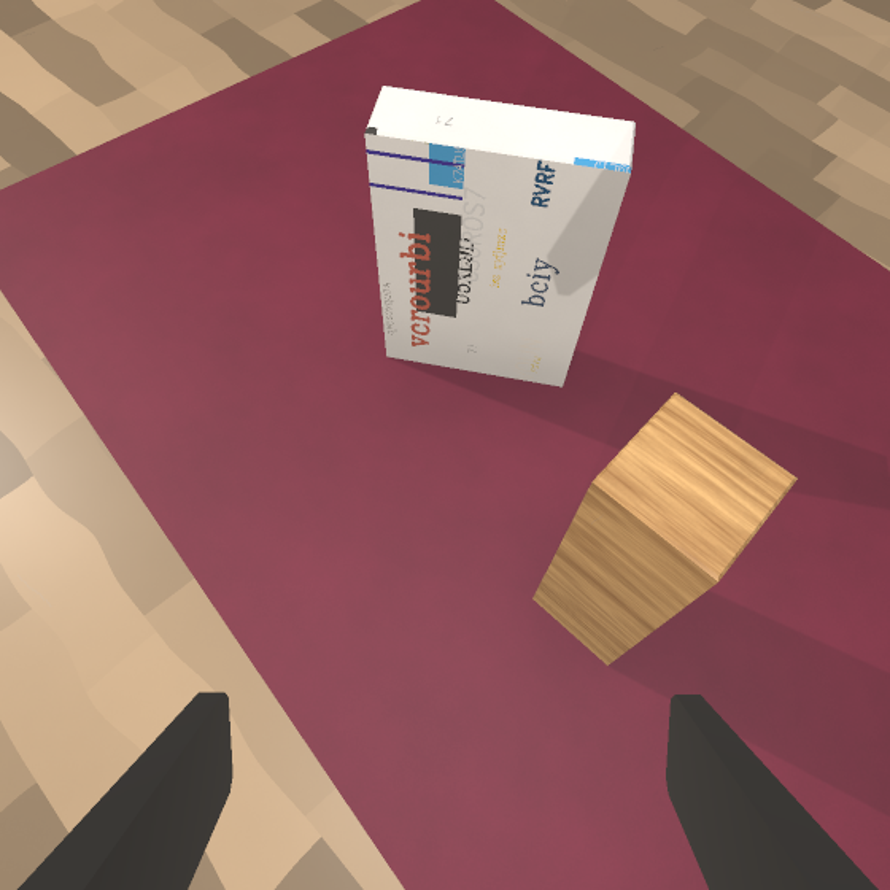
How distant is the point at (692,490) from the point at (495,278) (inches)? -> 4.8 in
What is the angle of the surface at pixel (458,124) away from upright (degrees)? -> 90 deg
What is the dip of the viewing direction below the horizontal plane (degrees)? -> 62 deg
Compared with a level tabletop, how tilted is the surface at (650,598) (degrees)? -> 90 deg
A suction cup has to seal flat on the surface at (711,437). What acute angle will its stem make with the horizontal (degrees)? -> 90 deg
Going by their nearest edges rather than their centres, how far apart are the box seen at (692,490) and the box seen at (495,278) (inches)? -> 2.8 in
